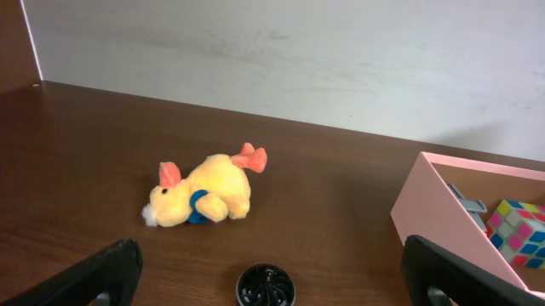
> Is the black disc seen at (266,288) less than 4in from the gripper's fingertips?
No
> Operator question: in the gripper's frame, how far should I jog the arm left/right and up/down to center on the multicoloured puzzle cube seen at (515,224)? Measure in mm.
The in-plane displacement from the gripper axis to the multicoloured puzzle cube seen at (515,224) amounts to 289mm right and 148mm down.
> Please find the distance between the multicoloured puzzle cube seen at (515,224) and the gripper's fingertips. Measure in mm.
The fingertips are 374mm from the multicoloured puzzle cube seen at (515,224).
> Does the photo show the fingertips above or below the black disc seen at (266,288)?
In the photo, the fingertips are above the black disc seen at (266,288).
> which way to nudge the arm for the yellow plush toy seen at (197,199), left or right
Left, as far as I can tell.
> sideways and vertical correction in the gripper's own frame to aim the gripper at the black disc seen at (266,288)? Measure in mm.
To line the gripper up with the black disc seen at (266,288) in its own frame, it should move 6mm left and 131mm down.
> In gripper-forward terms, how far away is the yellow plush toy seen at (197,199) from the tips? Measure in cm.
17.0cm or so.
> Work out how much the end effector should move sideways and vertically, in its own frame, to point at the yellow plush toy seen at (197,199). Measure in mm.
The alignment correction needed for the yellow plush toy seen at (197,199) in the gripper frame is 81mm left and 100mm down.
